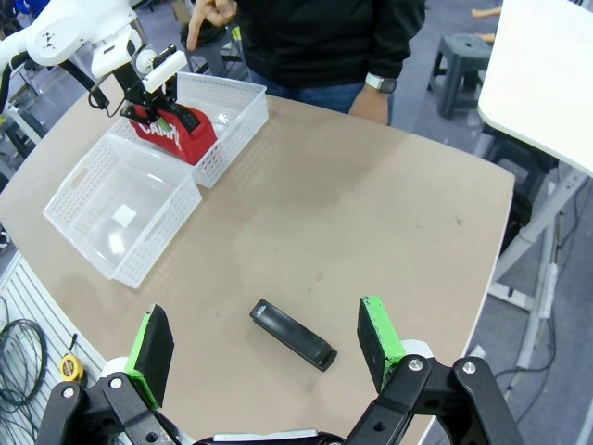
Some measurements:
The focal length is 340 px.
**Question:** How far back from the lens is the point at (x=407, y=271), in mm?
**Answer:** 442 millimeters

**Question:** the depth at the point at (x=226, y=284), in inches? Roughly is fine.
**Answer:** 19 inches

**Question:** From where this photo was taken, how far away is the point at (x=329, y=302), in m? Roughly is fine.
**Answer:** 0.44 meters

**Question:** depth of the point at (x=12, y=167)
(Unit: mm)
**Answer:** 2347 millimeters

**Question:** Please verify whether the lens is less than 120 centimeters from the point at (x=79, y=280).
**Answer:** Yes

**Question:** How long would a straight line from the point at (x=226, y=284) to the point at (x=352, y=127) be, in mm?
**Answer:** 353 millimeters

